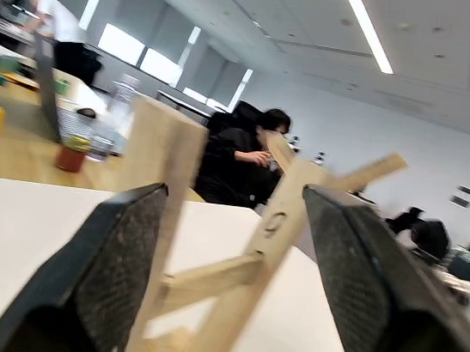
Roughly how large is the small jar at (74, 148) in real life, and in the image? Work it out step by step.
Physical span ≈ 7.3 cm
Edge pixels: (65, 170), (81, 135)
Span in pixels = √((81 − 65)² + (170 − 135)²) = 38 px
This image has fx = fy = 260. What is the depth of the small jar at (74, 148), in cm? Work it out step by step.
Distance = focal length × physical span / span in pixels = 260 × 7.3 / 38 = 49.9 cm
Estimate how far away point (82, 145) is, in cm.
52.5
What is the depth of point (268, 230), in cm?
20.5
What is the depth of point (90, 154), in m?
0.612
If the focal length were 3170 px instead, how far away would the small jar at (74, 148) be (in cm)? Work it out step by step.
Distance = focal length × physical span / span in pixels = 3170 × 7.3 / 38 = 609.0 cm
